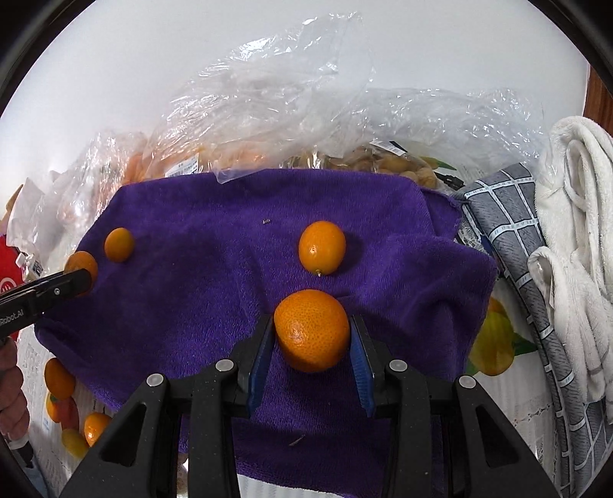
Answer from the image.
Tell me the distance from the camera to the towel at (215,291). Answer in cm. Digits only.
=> 15.8
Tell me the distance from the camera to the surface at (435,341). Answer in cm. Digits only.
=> 10.1
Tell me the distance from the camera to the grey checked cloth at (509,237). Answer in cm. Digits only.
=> 13.5
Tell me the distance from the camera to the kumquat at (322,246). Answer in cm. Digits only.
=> 14.6
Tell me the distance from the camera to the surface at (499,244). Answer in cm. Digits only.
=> 13.8
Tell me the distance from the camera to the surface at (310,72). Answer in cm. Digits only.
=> 17.4
